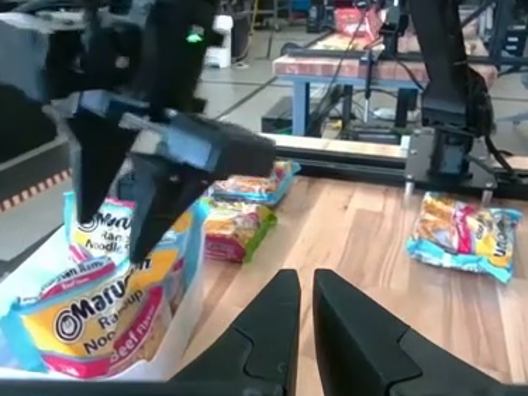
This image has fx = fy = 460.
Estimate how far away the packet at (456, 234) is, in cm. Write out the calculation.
Real size ≈ 10.2 cm
Edges: (416, 226), (512, 247)
Size in pixels = √((512 - 416)² + (247 - 226)²) = 98 px
Distance from the camera = focal length × real size / size in pixels = 460 × 10.2 / 98 = 47.9 cm
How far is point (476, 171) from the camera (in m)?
0.674
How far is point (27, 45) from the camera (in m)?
0.211
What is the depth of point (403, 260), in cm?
51.8
